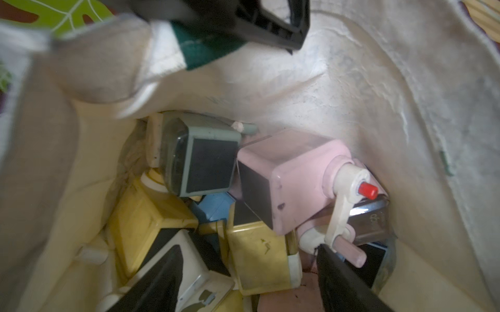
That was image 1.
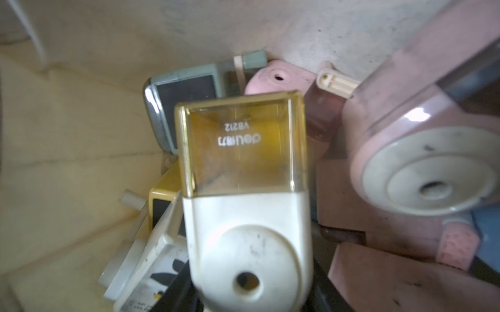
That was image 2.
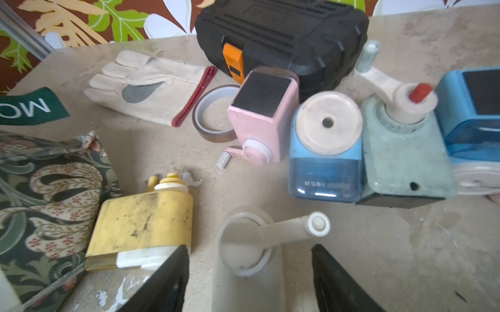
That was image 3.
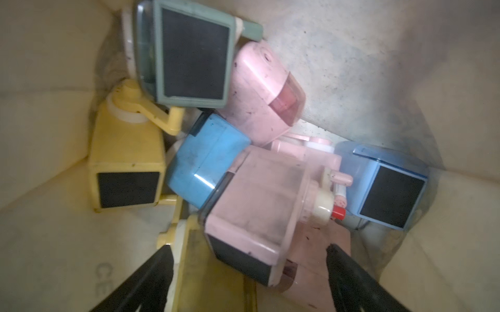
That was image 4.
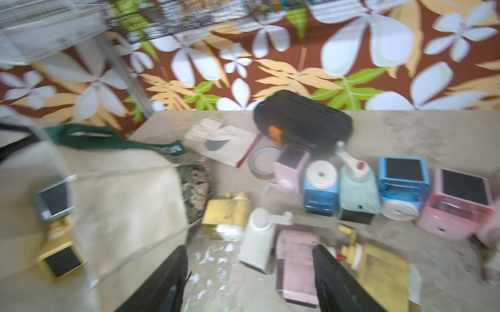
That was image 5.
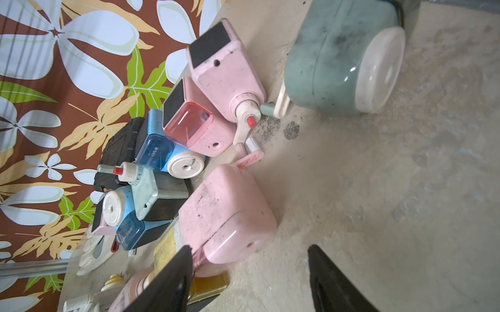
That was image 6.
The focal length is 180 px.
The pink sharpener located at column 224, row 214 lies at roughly 136 mm from the camera.
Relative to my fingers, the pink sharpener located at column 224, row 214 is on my left.
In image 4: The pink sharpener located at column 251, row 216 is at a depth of 105 mm.
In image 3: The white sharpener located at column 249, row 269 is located 17 mm from the end effector's fingertips.
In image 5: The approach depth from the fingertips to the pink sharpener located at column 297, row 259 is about 96 mm.
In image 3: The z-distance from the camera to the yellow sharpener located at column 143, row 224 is 158 mm.
